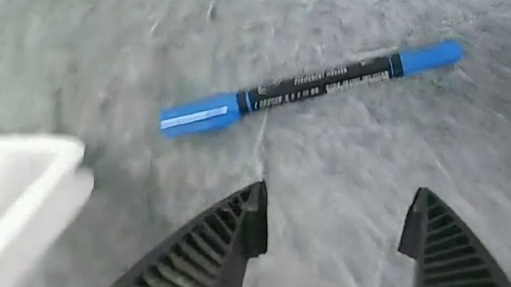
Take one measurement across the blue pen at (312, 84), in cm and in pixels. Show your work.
Actual size ≈ 14.7 cm
Endpoints: (160, 128), (458, 44)
Size in the image = sqrt((458 - 160)^2 + (128 - 44)^2) = 310 px
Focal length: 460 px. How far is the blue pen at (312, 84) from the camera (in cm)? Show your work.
Distance from the camera = focal length * actual size / size in the image = 460 * 14.7 / 310 = 21.8 cm
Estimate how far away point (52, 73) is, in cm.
25.1
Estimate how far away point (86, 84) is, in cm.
24.7
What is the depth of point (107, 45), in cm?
24.8
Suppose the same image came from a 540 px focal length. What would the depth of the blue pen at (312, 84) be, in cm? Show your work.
Distance from the camera = focal length * actual size / size in the image = 540 * 14.7 / 310 = 25.6 cm
